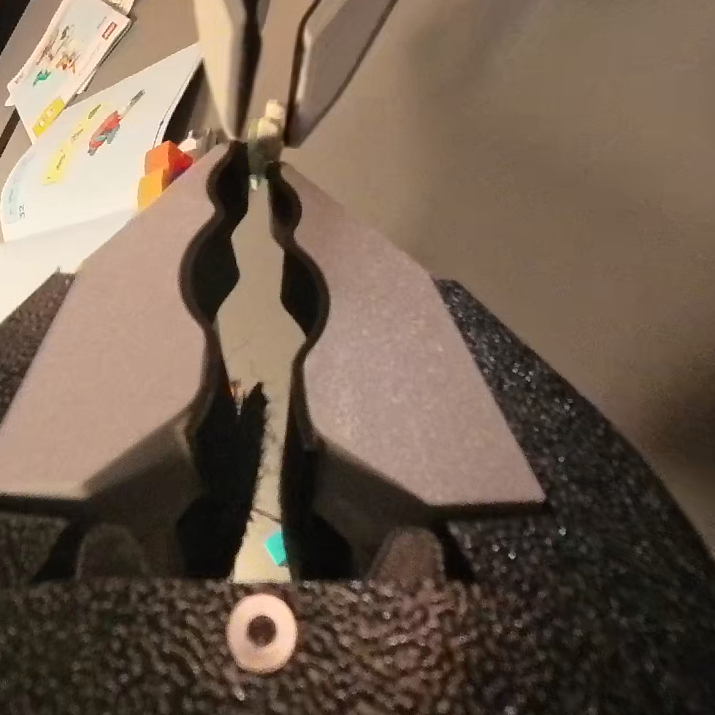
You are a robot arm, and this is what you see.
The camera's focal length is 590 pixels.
| range point x=50, y=66 to the grey table at x=616, y=131 | 492 millimetres. |
| farthest of the open instruction booklet at x=77, y=169 and the grey table at x=616, y=131 | The open instruction booklet. |
| viewer distance to point x=158, y=102 | 300 millimetres. |
| point x=55, y=285 camera range | 86 millimetres. |
| point x=50, y=66 z-depth | 452 millimetres. |
| range delta point x=440, y=95 minus point x=226, y=591 | 150 millimetres. |
| range to point x=274, y=418 | 202 millimetres. |
| distance from camera to point x=356, y=12 | 126 millimetres. |
